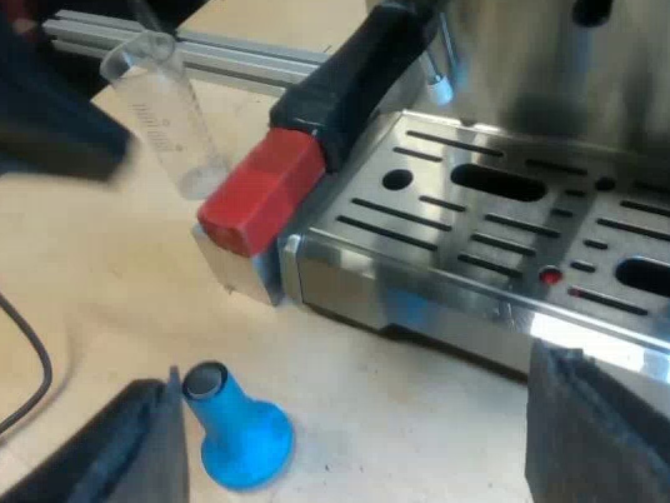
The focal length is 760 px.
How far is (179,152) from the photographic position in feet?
1.775

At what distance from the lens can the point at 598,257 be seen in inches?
14.94

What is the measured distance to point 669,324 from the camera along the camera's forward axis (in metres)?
0.342

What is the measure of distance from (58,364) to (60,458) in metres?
0.449

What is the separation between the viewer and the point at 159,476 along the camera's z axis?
0.334 ft

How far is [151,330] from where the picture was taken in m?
0.506

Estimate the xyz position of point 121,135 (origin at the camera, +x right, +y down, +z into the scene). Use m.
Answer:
(-0.080, -0.043, 0.290)

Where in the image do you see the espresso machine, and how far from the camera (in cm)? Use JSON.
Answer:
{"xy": [576, 40], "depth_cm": 39.7}

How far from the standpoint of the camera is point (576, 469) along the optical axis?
0.100 metres

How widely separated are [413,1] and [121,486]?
0.302m

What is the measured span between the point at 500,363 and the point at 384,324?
0.071m

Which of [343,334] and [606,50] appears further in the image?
[343,334]

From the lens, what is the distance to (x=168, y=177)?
24.61 inches

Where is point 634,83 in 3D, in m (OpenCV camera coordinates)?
(0.153, -0.086, 0.394)

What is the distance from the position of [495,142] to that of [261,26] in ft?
1.235

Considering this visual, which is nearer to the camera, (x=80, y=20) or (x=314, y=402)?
(x=314, y=402)

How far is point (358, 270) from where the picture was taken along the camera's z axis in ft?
1.366

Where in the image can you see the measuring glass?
(164, 110)

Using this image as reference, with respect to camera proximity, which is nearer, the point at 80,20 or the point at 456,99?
the point at 456,99
